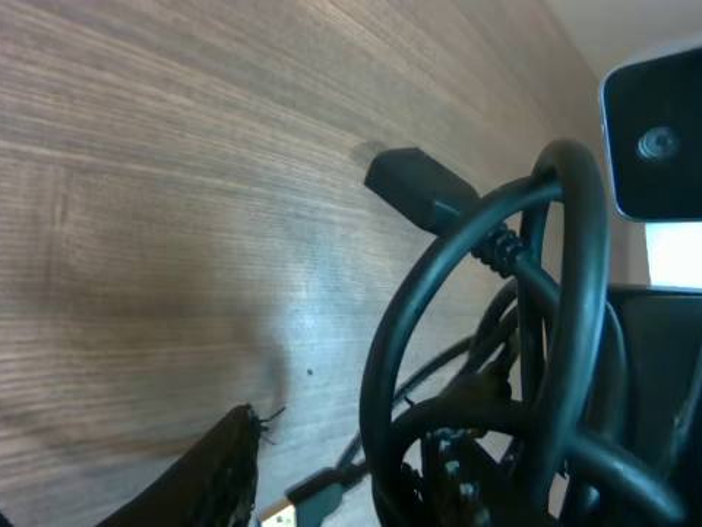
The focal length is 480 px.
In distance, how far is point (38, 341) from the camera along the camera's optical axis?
149 mm

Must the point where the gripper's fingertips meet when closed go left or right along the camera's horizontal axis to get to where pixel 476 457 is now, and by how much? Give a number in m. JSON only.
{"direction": "right", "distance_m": 0.021}

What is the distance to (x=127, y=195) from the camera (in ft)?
0.56

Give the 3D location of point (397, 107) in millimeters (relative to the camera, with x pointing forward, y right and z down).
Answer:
(299, 29, -98)

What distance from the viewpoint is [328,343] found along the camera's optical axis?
253mm

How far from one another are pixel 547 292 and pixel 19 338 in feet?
0.51

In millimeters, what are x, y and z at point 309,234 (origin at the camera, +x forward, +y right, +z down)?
(241, -21, -14)

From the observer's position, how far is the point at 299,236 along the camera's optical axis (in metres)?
0.24

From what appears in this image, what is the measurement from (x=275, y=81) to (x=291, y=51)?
0.02m

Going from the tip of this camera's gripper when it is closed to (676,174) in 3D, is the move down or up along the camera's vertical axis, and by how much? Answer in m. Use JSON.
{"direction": "up", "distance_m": 0.057}

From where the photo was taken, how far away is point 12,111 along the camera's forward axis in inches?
5.64

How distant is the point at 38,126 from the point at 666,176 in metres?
0.18

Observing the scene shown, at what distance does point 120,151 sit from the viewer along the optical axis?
0.553ft

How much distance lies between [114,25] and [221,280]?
0.10m

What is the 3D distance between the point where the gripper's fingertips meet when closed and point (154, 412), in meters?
0.11

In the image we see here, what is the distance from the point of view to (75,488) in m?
0.16

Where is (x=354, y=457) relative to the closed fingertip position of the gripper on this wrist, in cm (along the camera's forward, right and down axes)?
(17.0, 0.4, 7.5)

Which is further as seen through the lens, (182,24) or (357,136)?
(357,136)

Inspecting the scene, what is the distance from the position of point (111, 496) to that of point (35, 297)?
7.6 centimetres

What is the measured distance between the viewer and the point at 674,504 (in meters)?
0.07

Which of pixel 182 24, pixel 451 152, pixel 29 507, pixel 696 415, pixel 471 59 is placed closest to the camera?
pixel 696 415

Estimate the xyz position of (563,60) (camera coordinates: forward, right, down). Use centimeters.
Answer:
(55.6, 24.9, -23.7)

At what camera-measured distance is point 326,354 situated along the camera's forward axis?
0.25 m

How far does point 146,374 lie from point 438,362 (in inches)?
8.06

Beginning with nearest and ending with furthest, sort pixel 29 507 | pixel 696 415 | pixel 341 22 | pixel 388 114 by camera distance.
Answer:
pixel 696 415 < pixel 29 507 < pixel 341 22 < pixel 388 114

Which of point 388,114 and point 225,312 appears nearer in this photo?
point 225,312

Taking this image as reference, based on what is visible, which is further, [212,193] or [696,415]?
[212,193]
